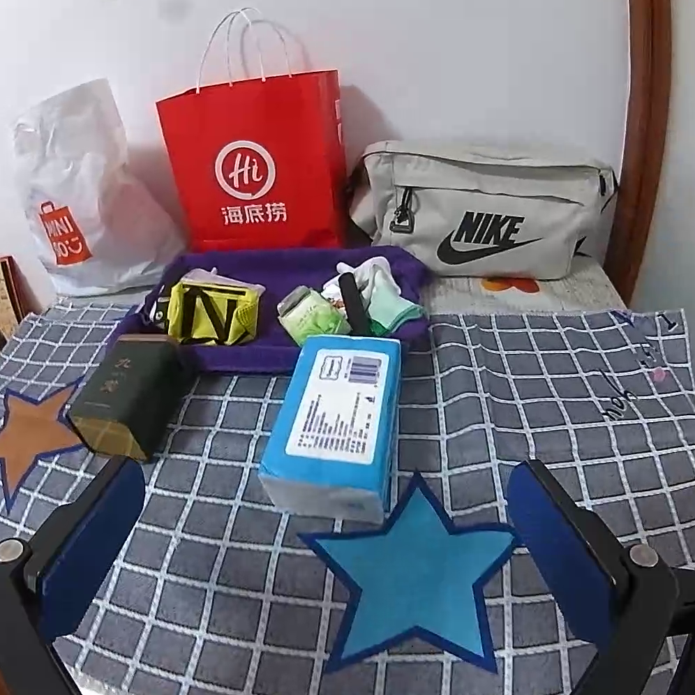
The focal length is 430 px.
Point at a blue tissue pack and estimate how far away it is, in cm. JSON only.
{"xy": [336, 421], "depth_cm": 32.3}
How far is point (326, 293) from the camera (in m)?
0.519
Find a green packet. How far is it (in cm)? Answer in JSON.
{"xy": [315, 320], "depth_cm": 46.3}
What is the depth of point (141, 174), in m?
0.669
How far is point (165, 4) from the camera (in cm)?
48.3
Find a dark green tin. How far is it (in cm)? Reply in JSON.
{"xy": [127, 397], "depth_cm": 35.5}
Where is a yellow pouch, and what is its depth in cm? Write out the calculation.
Position in the image: (214, 313)
Endpoints: (167, 309), (256, 318)
Span in the image = sqrt((256 - 167)^2 + (318 - 309)^2) = 89 px
Physical span ≈ 10.5 cm
Depth = focal length * physical span / span in the image = 430 * 10.5 / 89 = 50.7 cm
